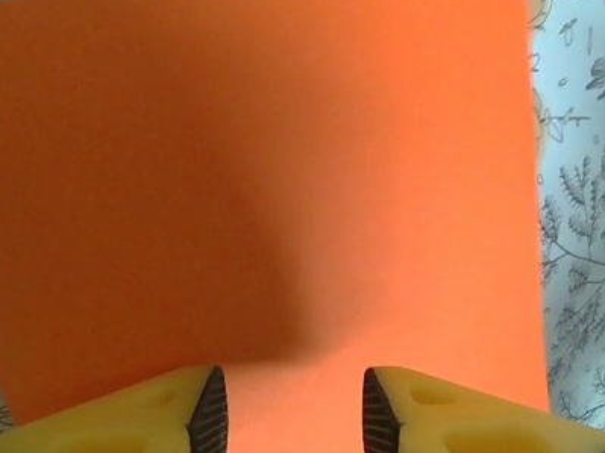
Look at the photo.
Question: What is the depth value of the sheet @ (219, 146)? Tell me briefly.
Answer: 79 mm, roughly.

Question: what is distance between the point at (394, 6) and the sheet @ (219, 146)
Tell me briefly.
Answer: roughly 34 mm

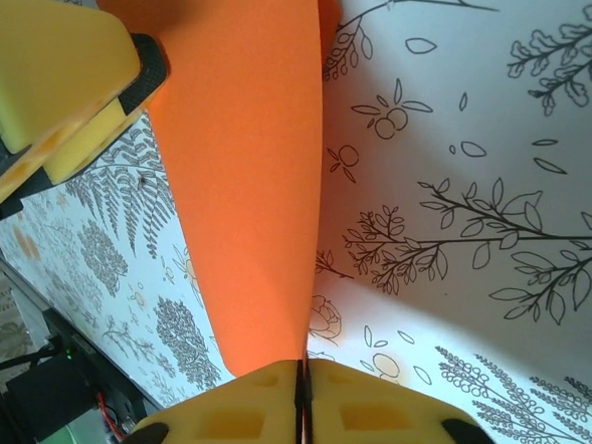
Question: What is the depth value of the point at (568, 240)? Tell me briefly.
Answer: 74 mm, roughly.

Question: what is distance between the point at (11, 130) and the sheet @ (246, 187)
Tell me briefly.
Answer: roughly 63 mm

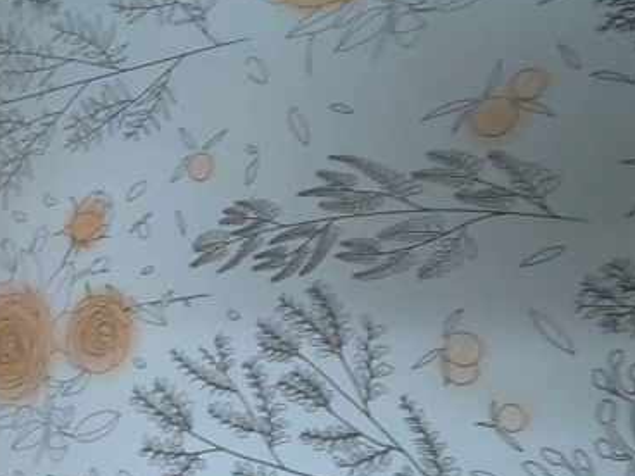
Question: What is the depth value of the point at (468, 147)? Tell me briefly.
Answer: 180 mm, roughly.

Question: what is distance between the point at (606, 271) and the floral counter @ (302, 325)
Tell me briefly.
Answer: roughly 80 mm

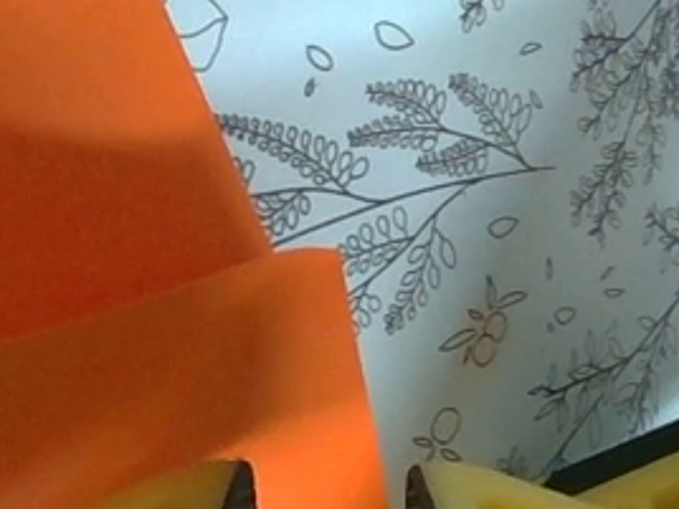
Question: What is the depth value of the point at (576, 46)? Tell me briefly.
Answer: 157 mm, roughly.

Question: what is distance between the point at (59, 497) and the point at (576, 46)
Tell me briefly.
Answer: roughly 104 mm

